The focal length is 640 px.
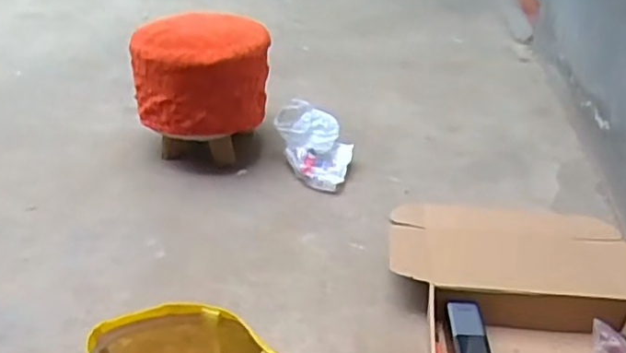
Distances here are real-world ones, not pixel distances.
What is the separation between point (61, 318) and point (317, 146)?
62.0 centimetres

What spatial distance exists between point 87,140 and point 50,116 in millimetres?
183

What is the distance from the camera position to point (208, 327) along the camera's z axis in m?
0.772

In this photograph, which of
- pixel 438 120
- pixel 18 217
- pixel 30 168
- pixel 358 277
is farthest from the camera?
pixel 438 120

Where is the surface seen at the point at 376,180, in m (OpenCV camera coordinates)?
(0.135, 0.008, 1.374)

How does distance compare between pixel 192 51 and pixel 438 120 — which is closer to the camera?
pixel 192 51

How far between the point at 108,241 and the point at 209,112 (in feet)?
1.049

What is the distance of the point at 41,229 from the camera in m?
1.252

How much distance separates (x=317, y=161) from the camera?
139.7 centimetres

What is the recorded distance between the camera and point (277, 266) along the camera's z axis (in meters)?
1.155

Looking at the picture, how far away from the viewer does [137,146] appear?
4.896 feet

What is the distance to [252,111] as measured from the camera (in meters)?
1.430

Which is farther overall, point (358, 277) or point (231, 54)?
point (231, 54)

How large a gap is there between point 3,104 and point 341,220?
0.982 m

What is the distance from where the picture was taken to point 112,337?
74.7cm

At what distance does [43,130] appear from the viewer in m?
1.555

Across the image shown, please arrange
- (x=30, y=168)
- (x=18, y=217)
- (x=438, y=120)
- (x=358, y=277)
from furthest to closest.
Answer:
1. (x=438, y=120)
2. (x=30, y=168)
3. (x=18, y=217)
4. (x=358, y=277)

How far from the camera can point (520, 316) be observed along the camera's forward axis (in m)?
1.029

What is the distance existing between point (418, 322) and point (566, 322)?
9.23 inches

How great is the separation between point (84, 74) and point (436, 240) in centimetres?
110.4

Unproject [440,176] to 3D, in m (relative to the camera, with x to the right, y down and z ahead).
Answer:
(0.281, 0.000, 1.414)

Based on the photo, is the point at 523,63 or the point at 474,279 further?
the point at 523,63

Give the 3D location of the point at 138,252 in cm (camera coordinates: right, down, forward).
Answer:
(-32.5, 14.2, 121.0)
